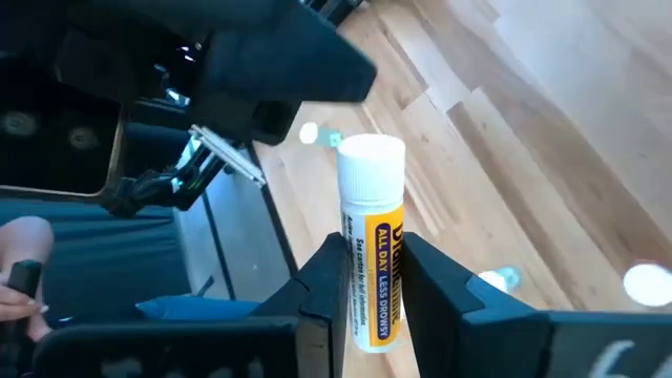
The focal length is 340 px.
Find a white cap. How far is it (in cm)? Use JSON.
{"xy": [370, 169], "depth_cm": 8.6}
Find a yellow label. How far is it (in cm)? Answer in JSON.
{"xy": [384, 275], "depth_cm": 9.8}
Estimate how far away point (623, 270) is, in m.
0.282
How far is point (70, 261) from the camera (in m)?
1.882
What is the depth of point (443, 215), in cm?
38.4
